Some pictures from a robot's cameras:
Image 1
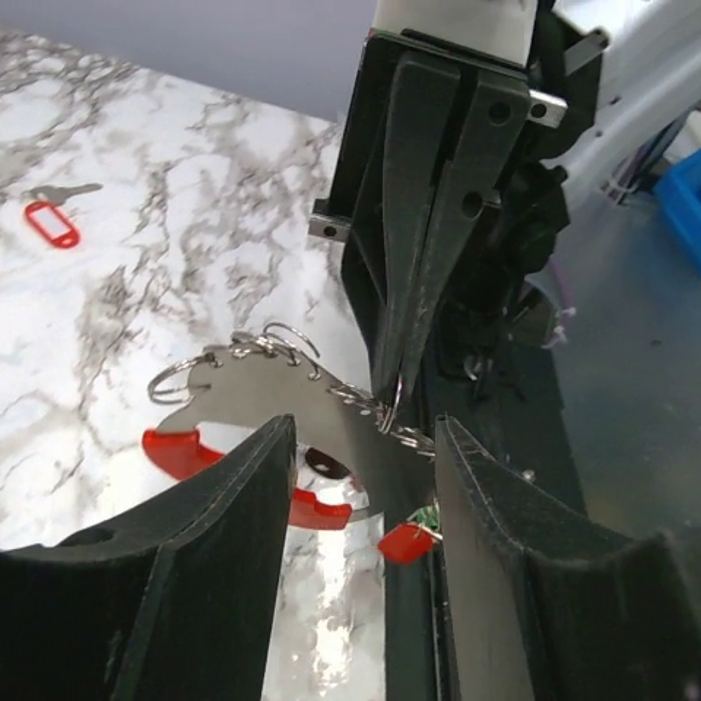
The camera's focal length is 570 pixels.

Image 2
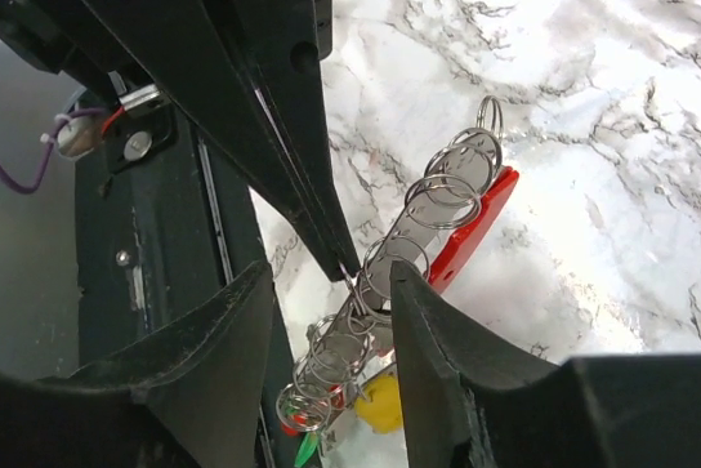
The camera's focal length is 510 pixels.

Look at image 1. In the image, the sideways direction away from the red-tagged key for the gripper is right.
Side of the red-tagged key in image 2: right.
